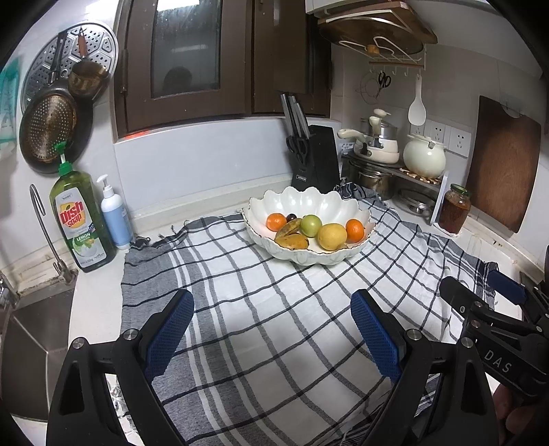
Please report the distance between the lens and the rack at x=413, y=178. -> around 0.53 metres
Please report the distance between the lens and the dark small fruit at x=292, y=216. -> around 0.51 metres
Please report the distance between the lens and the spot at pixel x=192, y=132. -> around 0.47 metres
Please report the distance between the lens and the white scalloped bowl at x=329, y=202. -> around 0.54 metres
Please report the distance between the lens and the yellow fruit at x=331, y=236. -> around 0.40 metres
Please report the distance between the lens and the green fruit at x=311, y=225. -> around 0.45 metres
